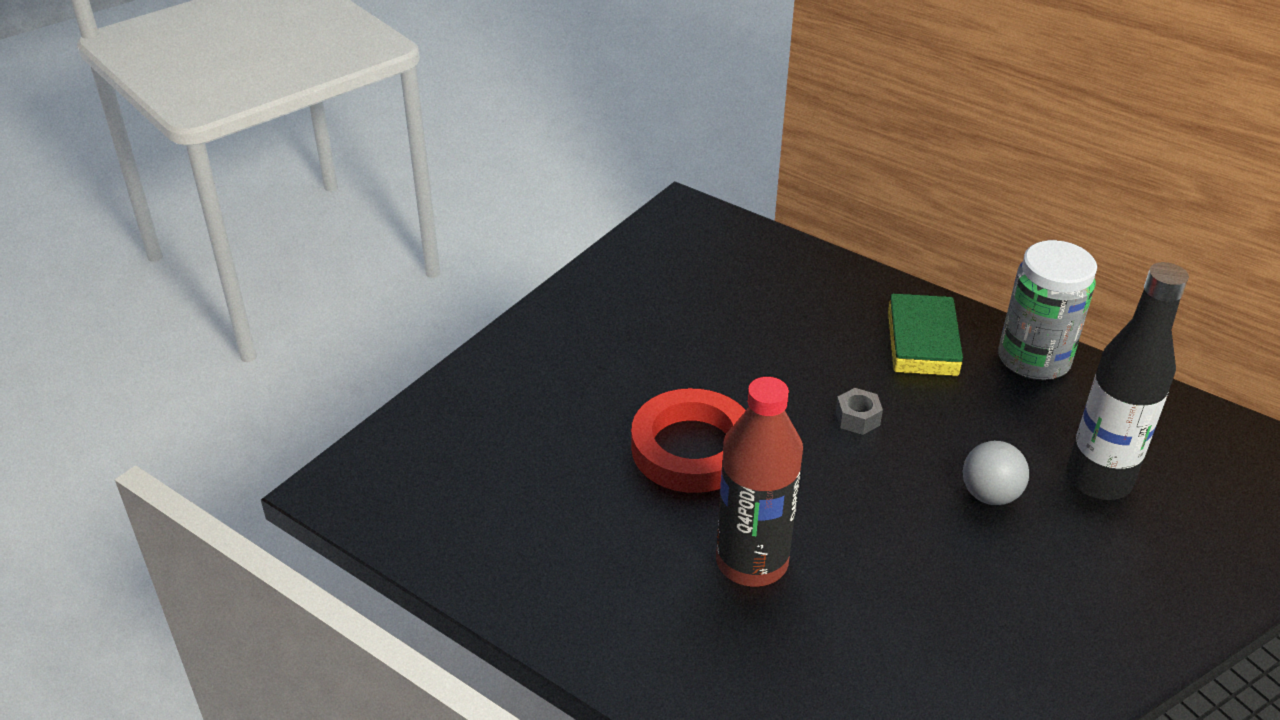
Seen from the camera, of the bottle @ (x=1129, y=391) and the sponge @ (x=924, y=335) the further one is the sponge.
The point at (x=1091, y=340) is at a depth of 1.66 metres.
The depth of the jar @ (x=1047, y=309) is 1.22 metres.
From the camera, the point at (x=481, y=193) is more distant than the point at (x=722, y=390) by 1.37 metres.
The distance between the lens and the point at (x=727, y=190) is 2.65 metres.
